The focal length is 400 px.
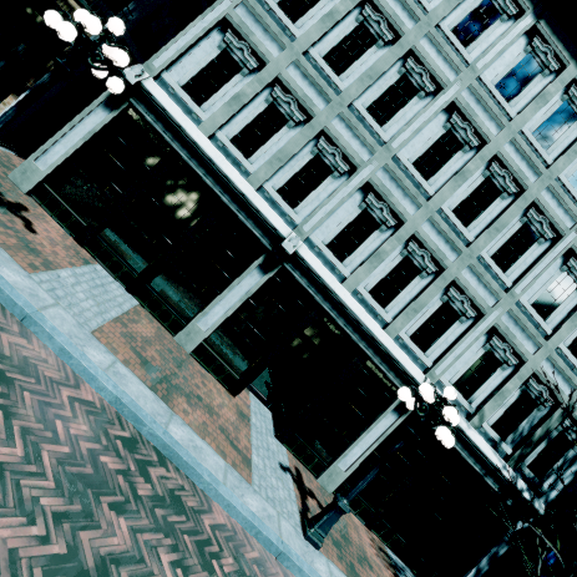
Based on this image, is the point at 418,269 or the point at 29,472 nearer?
the point at 29,472

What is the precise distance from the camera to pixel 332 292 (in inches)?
378

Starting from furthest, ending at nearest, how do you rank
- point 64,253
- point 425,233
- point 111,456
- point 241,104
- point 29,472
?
point 425,233
point 241,104
point 64,253
point 111,456
point 29,472

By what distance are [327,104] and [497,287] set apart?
20.9 ft

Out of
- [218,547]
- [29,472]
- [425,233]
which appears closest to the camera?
[29,472]

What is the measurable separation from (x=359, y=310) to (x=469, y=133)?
209 inches

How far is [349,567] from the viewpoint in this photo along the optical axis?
26.1 feet

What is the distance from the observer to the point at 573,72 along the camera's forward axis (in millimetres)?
9730

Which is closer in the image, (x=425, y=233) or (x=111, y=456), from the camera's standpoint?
(x=111, y=456)

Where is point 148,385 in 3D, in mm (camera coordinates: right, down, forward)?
(-2295, 1573, 6824)

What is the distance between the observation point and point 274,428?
10.6 metres

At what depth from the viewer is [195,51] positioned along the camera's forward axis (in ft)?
29.3

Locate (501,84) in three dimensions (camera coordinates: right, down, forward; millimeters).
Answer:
(5531, -5318, 9766)

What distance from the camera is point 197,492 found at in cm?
592

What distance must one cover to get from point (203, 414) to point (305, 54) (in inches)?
329

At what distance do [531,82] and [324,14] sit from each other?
5.68 m

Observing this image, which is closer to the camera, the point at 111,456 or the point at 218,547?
the point at 111,456

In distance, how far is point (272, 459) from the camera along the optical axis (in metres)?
8.85

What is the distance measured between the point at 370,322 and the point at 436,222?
3.02 meters

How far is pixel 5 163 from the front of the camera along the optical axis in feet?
30.3

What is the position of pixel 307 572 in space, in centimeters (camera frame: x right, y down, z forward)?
(30, 427, 641)

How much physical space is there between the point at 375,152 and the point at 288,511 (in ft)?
25.9

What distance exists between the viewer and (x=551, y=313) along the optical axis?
35.0 ft
